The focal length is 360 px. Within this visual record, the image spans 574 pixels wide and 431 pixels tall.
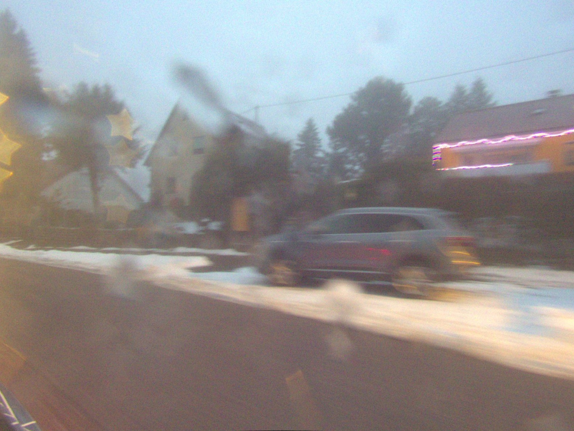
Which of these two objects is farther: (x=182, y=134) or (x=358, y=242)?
(x=358, y=242)

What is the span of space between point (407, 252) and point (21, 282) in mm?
9064

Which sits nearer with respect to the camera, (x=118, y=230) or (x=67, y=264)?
(x=67, y=264)

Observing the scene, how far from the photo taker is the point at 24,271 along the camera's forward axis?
10.8 meters

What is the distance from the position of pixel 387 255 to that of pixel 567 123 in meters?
20.0

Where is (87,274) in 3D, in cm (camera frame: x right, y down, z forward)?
(-556, 160, 994)

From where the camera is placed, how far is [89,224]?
18.0 m

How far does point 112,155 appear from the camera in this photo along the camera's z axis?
21323 millimetres

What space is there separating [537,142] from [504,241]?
51.2 feet

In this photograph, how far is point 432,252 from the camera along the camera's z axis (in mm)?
6279

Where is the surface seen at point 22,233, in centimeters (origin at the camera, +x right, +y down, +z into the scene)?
(-1896, 126, 2543)

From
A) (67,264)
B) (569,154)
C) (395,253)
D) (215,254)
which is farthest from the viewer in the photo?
(569,154)

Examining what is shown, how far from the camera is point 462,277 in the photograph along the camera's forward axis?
6.08 metres

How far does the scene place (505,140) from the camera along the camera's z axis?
22.0 m

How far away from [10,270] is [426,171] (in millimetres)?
13882

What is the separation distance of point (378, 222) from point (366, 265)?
0.82m

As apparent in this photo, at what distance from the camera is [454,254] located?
6166 mm

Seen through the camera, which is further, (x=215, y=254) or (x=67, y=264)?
(x=215, y=254)

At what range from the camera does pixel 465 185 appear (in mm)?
9506

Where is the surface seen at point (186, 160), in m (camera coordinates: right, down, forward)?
(-7.40, -3.91, 26.25)

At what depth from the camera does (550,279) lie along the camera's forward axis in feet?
26.5

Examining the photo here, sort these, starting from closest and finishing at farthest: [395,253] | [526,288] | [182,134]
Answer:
[182,134], [395,253], [526,288]

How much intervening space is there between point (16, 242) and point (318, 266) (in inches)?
1030
